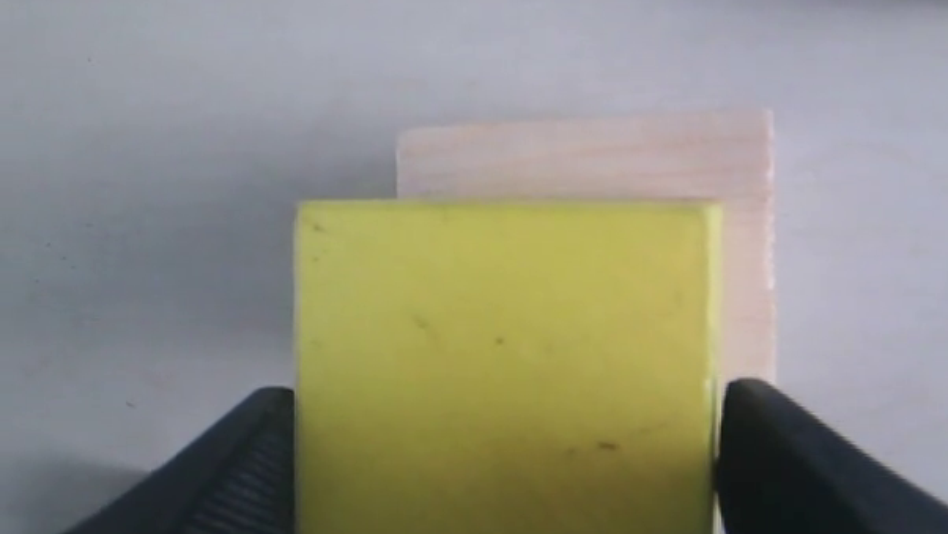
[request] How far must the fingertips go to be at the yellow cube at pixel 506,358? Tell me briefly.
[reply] Right now, the yellow cube at pixel 506,358 is 22 mm from the gripper tips.
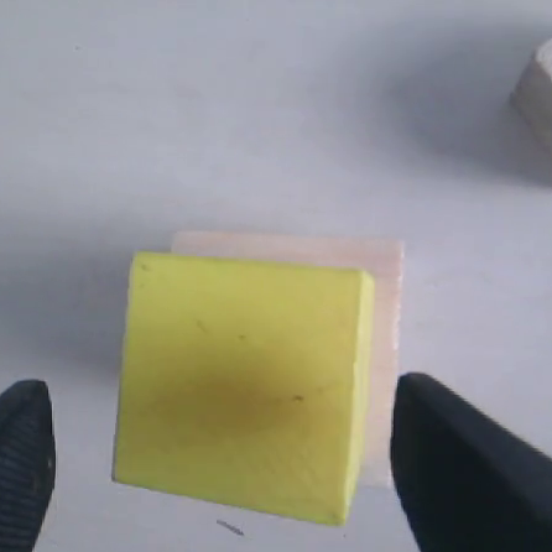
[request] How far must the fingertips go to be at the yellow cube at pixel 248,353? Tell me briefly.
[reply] Right now, the yellow cube at pixel 248,353 is 31 mm from the gripper tips.
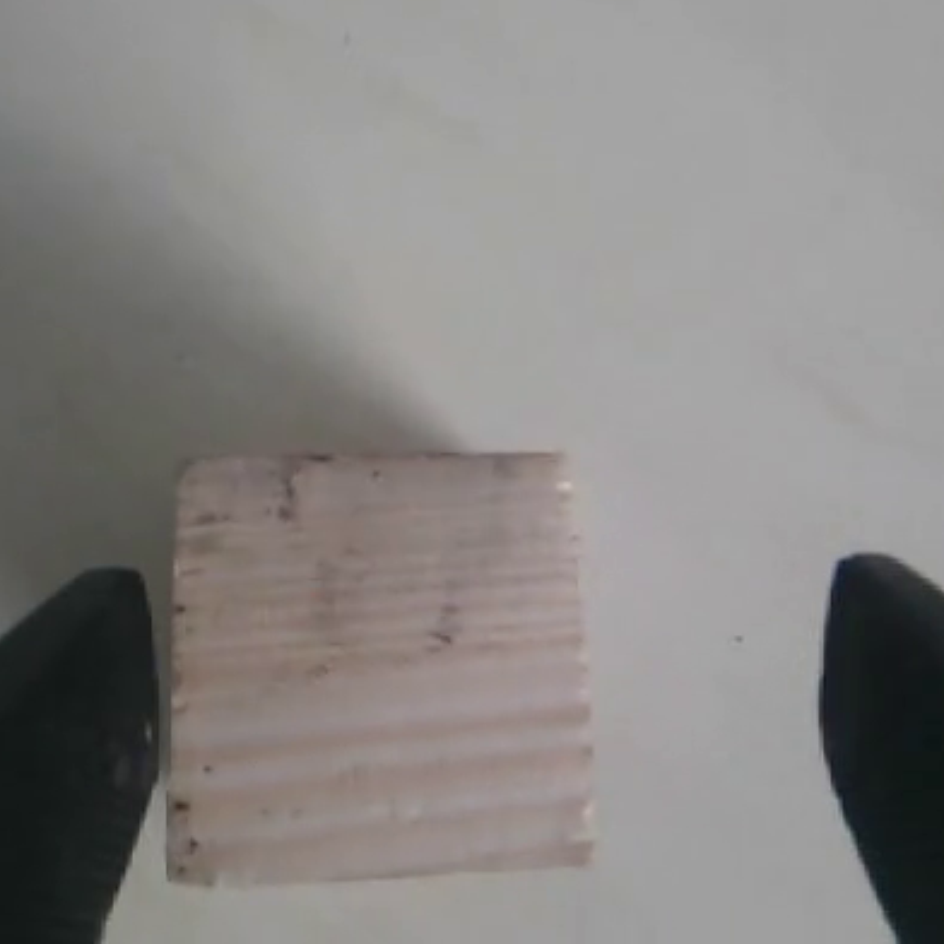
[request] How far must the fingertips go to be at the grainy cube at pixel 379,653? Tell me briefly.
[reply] Right now, the grainy cube at pixel 379,653 is 28 mm from the gripper tips.
